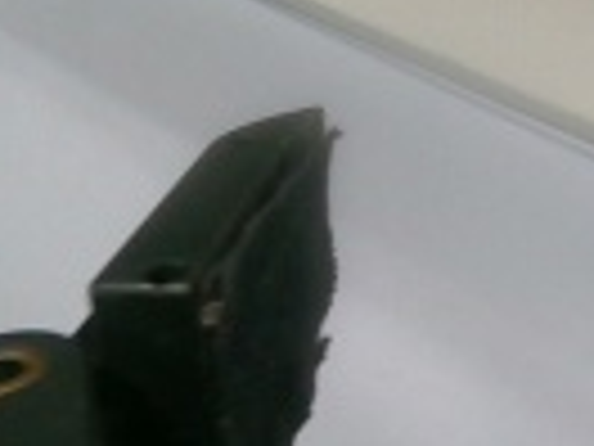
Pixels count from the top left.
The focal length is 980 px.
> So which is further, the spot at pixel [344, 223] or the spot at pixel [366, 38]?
spot at pixel [366, 38]
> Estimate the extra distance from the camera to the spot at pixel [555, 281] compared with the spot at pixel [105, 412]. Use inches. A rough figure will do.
9
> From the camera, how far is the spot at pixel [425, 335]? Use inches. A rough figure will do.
12
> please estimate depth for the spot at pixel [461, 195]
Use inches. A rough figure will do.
13
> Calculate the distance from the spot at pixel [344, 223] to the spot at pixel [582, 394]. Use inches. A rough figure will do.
4
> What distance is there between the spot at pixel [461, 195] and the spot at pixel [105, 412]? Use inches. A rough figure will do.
11
